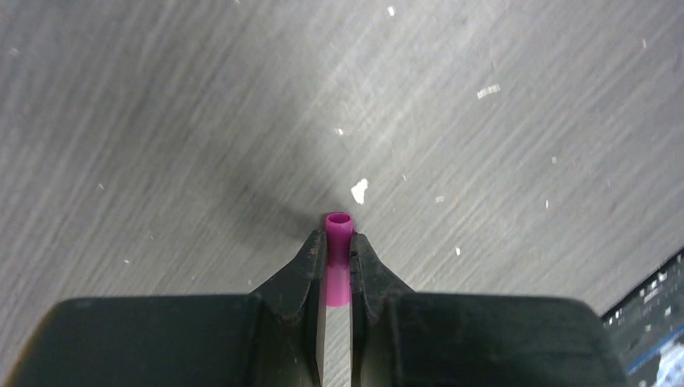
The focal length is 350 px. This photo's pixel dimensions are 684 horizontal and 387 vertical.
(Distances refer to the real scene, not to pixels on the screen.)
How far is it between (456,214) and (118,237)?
142mm

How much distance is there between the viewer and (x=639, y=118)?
15.9 cm

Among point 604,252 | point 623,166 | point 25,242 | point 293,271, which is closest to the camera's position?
point 293,271

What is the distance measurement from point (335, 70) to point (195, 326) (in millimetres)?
107

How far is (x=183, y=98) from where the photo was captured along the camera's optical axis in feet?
0.381

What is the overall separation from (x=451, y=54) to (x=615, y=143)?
3.91 inches

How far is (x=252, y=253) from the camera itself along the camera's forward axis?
148mm

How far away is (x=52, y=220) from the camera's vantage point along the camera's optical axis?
12.5cm

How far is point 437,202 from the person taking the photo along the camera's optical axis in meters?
0.156

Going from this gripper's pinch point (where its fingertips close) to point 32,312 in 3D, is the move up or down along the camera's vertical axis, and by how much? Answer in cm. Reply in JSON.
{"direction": "down", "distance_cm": 2.9}

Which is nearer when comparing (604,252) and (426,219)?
(426,219)

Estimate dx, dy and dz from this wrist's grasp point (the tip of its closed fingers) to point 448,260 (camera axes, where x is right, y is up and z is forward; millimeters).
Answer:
(56, -14, 24)

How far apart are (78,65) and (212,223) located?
6.7cm

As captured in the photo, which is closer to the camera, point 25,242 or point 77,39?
point 77,39

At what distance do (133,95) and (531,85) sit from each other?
14.8 cm

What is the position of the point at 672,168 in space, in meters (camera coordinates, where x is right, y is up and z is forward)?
(0.170, 0.014, 0.177)

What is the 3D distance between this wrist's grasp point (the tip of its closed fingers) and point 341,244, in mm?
10

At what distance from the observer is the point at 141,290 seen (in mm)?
145

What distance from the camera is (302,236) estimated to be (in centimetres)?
15.0

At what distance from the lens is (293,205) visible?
0.466 feet

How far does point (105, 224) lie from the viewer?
12.9cm

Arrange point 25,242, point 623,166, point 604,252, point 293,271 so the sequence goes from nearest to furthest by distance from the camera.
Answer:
point 293,271, point 25,242, point 623,166, point 604,252

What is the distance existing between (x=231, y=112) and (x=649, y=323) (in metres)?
0.296

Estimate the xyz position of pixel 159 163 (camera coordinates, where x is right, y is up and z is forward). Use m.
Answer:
(-0.065, 0.012, 0.124)

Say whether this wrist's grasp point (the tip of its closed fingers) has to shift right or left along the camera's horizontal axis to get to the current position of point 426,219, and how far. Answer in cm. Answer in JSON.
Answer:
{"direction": "right", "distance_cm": 4.1}

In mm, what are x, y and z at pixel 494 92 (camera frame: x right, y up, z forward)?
(61, 41, 139)
